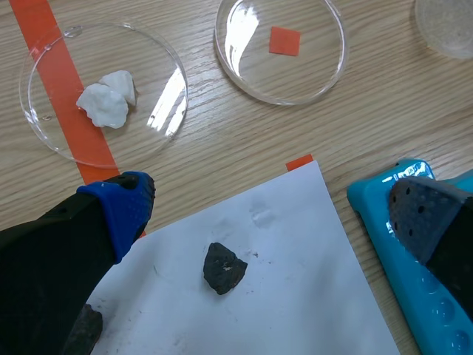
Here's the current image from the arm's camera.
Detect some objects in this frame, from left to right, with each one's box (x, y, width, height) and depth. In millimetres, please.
orange tape: [10, 0, 110, 184]; 172 mm
clear petri dish: [19, 16, 169, 152]; 175 mm
black rock: [63, 304, 40, 51]; 145 mm
white rock: [76, 84, 53, 45]; 164 mm
white paper sheet: [89, 162, 310, 193]; 183 mm
white rock: [98, 70, 38, 36]; 169 mm
black rock: [203, 243, 45, 52]; 162 mm
clear petri dish: [214, 0, 134, 105]; 197 mm
orange tape: [286, 154, 27, 17]; 192 mm
blue plastic tray: [347, 160, 126, 195]; 180 mm
clear petri dish: [415, 0, 58, 59]; 225 mm

